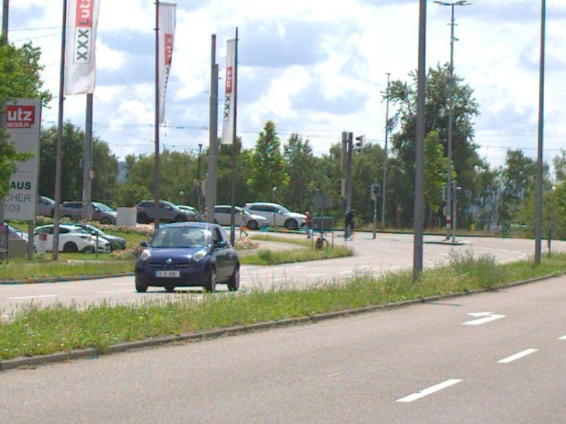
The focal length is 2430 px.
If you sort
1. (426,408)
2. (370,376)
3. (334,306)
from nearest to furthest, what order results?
1. (426,408)
2. (370,376)
3. (334,306)

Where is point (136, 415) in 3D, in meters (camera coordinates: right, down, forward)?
(-1.06, 1.46, 17.50)

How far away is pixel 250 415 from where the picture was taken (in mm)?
17963

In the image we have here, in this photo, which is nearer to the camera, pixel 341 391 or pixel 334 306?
pixel 341 391

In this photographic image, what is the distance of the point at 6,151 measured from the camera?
73144mm

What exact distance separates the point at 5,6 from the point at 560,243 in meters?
18.7

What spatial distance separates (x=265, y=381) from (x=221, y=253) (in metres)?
30.7

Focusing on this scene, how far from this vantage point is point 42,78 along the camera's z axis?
75.2 meters

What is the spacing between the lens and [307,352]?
85.8 ft

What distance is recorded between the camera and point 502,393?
21.5 meters

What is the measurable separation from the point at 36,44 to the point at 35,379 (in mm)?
56240

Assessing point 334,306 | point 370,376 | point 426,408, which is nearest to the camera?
point 426,408

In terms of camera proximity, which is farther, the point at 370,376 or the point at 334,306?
the point at 334,306

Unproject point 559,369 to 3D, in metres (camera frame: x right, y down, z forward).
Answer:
(2.80, 1.58, 24.74)

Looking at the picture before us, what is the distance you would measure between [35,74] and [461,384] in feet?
178

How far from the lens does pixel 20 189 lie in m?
75.2

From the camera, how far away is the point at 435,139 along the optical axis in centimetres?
4883

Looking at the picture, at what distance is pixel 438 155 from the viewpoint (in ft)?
161

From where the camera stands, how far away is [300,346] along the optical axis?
26.8 m

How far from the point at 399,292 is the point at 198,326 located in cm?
1306

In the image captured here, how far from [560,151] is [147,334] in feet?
170

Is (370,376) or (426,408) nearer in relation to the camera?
(426,408)

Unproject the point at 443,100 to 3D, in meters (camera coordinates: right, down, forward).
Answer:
(3.22, -2.22, 49.14)
